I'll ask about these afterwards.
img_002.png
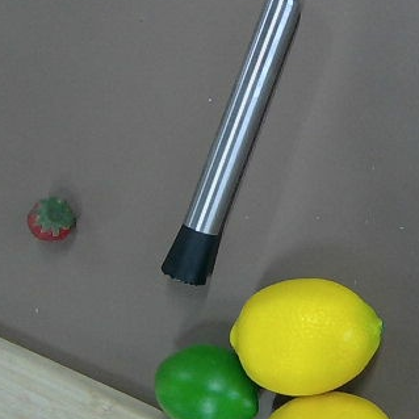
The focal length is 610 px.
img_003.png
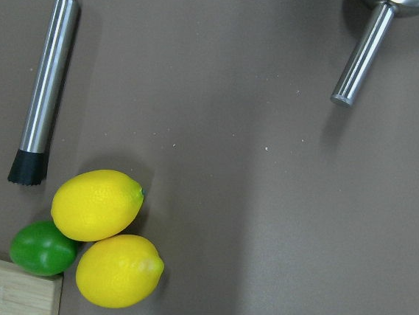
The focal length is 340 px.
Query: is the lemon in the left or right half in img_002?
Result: right
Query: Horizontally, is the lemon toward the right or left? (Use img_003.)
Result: left
